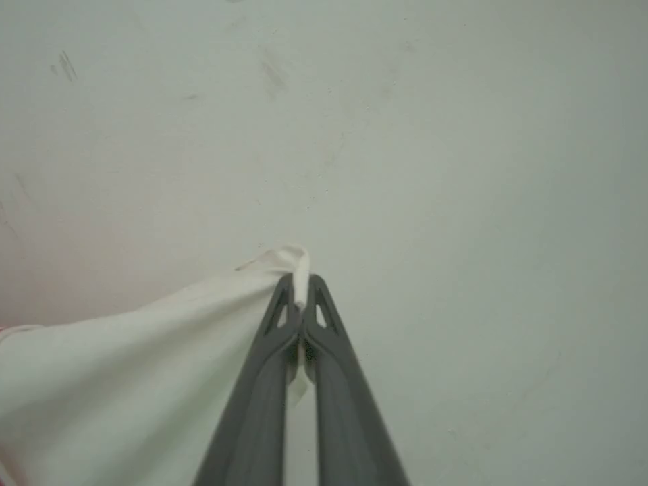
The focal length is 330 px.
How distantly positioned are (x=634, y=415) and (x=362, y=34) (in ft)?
1.191

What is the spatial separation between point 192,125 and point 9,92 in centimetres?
9.6

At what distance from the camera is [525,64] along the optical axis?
0.234 m

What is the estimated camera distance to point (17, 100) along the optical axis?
0.160 meters

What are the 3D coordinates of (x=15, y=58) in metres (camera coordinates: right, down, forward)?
(-0.159, -0.095, 0.156)

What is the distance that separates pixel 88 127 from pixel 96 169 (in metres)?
0.022

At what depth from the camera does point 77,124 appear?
167mm

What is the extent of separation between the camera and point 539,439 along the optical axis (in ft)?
0.869

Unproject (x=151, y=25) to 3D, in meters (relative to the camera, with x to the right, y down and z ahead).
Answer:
(-0.097, -0.122, 0.178)

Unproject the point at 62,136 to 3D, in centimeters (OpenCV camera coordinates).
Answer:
(-14.1, -5.7, 16.8)

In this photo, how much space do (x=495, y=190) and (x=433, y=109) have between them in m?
0.071

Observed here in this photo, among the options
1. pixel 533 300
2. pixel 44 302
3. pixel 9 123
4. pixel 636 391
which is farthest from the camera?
pixel 636 391

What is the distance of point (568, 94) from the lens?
0.240 metres

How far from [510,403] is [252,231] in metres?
0.225

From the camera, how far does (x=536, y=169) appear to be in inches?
9.77

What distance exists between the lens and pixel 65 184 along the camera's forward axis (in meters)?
0.174

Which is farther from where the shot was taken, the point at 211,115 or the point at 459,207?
the point at 459,207

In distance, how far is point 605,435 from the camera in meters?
0.274

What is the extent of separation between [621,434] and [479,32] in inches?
13.15

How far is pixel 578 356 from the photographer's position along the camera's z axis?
250mm

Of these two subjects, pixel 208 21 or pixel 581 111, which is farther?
pixel 581 111

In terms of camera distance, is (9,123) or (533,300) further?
(533,300)

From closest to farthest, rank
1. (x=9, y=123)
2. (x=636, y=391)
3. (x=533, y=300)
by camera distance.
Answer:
(x=9, y=123)
(x=533, y=300)
(x=636, y=391)
